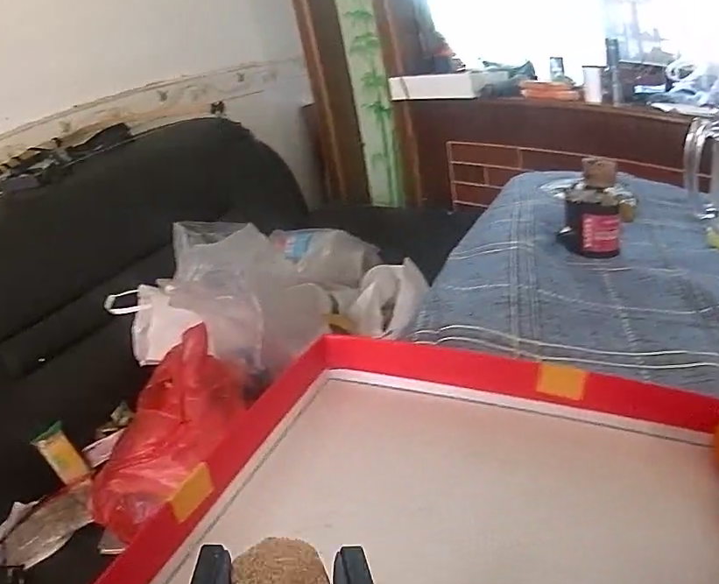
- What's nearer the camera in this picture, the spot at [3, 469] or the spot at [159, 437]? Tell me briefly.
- The spot at [159, 437] is closer.
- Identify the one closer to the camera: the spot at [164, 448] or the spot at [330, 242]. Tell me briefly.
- I'd say the spot at [164, 448].
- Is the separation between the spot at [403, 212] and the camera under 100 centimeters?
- No
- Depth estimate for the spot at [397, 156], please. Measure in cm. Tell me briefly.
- That's 154.5 centimeters.
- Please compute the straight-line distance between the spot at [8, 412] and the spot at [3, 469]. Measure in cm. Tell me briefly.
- Best guess: 9.4 centimeters.
